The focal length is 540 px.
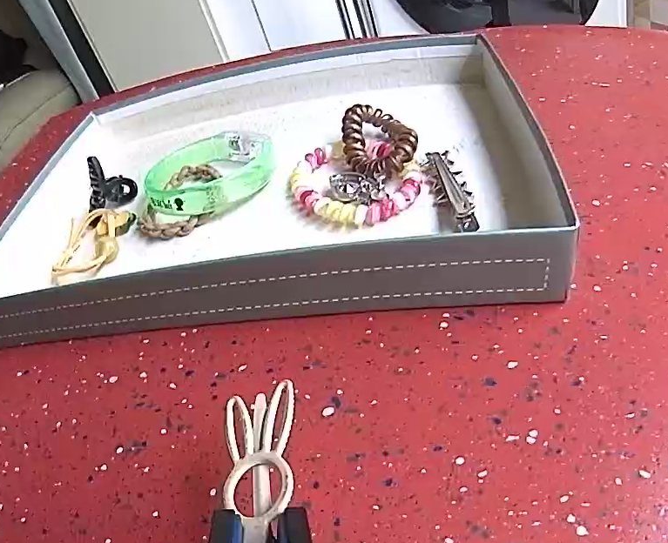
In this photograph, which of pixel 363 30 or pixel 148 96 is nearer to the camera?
pixel 148 96

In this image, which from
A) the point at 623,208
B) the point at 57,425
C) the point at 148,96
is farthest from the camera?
the point at 148,96

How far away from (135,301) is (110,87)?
100.7 centimetres

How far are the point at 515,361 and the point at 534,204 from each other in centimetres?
8.5

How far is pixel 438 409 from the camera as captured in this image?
0.17 m

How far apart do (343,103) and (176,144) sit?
11.9cm

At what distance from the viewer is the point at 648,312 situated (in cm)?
18.5

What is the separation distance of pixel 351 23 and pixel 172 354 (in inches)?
37.66

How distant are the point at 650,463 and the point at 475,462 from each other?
60mm

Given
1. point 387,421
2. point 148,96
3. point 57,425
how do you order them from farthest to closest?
1. point 148,96
2. point 57,425
3. point 387,421

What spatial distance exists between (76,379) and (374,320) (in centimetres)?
13.4

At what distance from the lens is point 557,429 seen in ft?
0.52

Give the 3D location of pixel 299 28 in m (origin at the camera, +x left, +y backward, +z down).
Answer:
(0.064, -1.226, -0.605)

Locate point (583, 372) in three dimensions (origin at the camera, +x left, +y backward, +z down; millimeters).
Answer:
(-89, -173, 31)

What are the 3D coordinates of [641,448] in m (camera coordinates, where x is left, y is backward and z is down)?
(-0.102, -0.147, 0.050)

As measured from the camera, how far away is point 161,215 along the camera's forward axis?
0.28 m

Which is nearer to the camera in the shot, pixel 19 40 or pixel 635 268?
pixel 635 268

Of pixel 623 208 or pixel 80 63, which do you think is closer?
pixel 623 208

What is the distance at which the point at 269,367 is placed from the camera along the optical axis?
7.88 inches

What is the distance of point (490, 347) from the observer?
0.19 metres

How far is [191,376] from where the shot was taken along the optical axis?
0.20 meters

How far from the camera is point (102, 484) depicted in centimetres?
17.4

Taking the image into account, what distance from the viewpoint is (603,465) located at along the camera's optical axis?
14.6 centimetres
